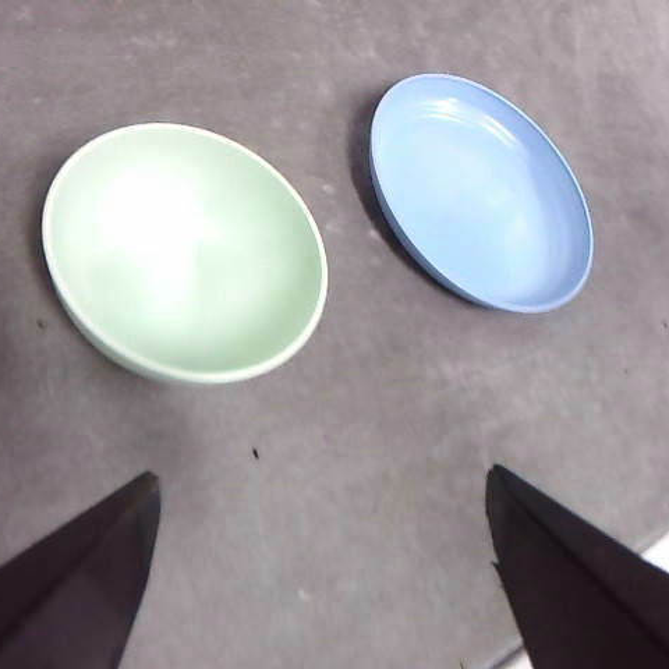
How much approach distance remains between the fingertips and the blue plate at (480, 195) in inches?
15.6 inches.
how far left right up down to get on the blue plate at (480, 195)
Use inches.
4.7 inches to the right, 0.0 inches up.
In this wrist-cam shot, is the green bowl at (183, 247) right of the fingers? (yes/no)
No.
Depth reading at the green bowl at (183, 247) in inches?
13.8 inches.
